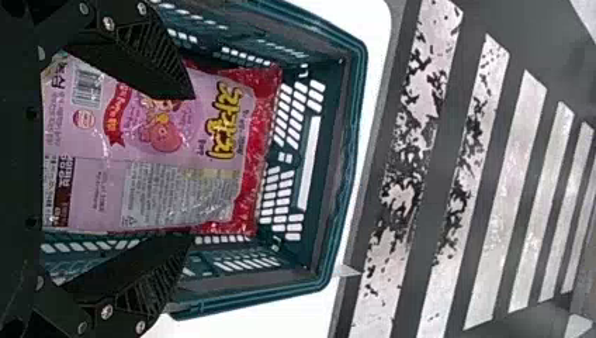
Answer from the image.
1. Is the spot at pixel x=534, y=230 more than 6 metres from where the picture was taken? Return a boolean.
False
